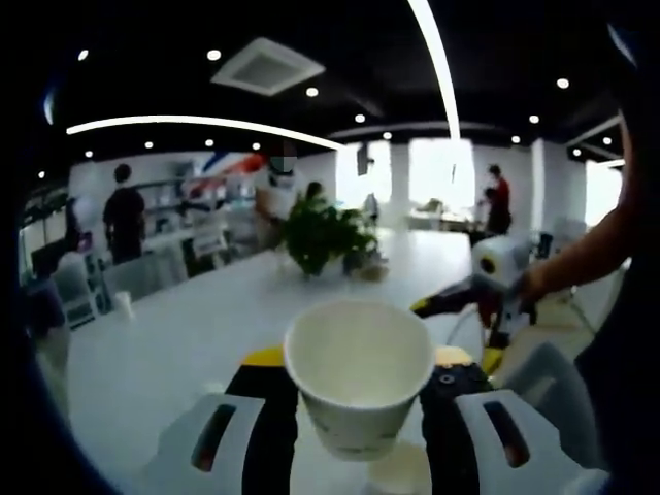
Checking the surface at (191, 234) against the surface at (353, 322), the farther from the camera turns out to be the surface at (191, 234).
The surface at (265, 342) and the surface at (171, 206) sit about 4.83m from each other.
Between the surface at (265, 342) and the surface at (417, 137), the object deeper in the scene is the surface at (417, 137).
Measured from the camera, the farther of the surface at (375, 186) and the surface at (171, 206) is the surface at (375, 186).
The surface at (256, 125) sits 3.32m from the camera.
